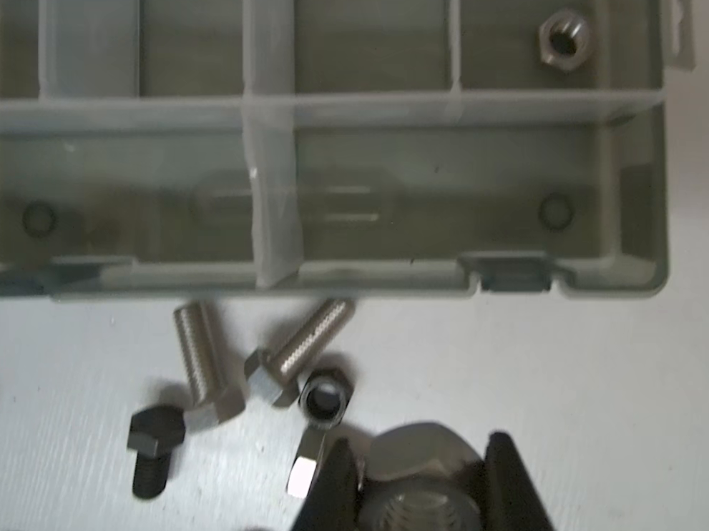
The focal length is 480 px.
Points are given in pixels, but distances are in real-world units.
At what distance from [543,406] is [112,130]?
231 mm

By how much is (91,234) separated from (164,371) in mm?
69

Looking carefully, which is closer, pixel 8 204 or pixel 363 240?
pixel 363 240

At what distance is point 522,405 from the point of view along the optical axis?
0.721 feet

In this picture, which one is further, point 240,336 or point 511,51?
point 240,336

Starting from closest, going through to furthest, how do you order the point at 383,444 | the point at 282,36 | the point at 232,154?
the point at 383,444 < the point at 282,36 < the point at 232,154

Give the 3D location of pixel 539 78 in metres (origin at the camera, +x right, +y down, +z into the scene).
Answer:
(0.084, -0.079, 0.201)

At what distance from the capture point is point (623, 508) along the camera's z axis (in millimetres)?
217

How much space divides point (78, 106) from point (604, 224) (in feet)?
0.71

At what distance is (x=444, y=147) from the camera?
0.696ft

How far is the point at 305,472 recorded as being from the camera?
214mm

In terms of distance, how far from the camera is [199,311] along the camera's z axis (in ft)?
0.75

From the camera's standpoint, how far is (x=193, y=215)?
0.23 m

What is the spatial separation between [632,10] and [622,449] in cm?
17.7

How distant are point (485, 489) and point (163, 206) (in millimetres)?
193

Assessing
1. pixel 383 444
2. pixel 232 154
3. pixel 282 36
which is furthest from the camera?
pixel 232 154

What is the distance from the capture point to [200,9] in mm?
222

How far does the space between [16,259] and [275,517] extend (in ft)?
0.54

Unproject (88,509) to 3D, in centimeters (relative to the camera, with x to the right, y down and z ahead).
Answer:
(-12.0, 10.2, 25.4)

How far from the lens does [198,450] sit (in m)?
0.24

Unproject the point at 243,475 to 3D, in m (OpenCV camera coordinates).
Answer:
(-0.048, 0.087, 0.241)

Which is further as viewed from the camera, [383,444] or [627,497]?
[627,497]

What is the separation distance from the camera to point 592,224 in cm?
20.6
